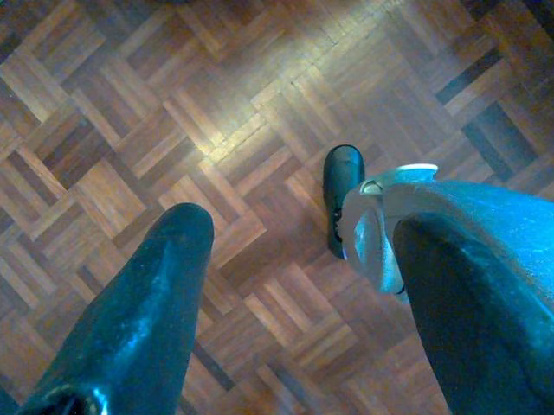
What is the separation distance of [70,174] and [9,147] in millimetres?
133

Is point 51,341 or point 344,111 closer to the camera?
point 344,111

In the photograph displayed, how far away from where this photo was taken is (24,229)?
0.68 m

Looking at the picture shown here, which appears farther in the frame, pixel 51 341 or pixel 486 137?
pixel 51 341

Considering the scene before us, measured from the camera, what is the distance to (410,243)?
9.3 cm

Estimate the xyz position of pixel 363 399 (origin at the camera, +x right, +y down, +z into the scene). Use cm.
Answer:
(16.4, 37.3, 66.7)

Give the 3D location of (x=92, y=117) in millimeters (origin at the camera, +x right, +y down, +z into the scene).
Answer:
(-348, -168, 646)

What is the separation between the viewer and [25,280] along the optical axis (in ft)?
2.27

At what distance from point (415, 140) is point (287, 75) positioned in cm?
25.4

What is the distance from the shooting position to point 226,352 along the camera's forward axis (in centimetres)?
67.7

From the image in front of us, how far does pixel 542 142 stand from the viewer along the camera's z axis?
23.46 inches

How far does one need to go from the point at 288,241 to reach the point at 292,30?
37.5cm

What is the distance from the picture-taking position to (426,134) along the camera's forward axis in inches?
23.96

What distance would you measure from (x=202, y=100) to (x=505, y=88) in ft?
1.73

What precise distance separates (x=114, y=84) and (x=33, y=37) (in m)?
0.18

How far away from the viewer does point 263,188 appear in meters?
0.64

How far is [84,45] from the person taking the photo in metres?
0.64

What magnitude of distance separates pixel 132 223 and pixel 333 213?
14.90 inches

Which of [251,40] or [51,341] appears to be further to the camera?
[51,341]

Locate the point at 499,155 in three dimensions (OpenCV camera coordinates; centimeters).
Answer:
(38.5, -9.1, 60.4)

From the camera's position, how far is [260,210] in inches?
25.31
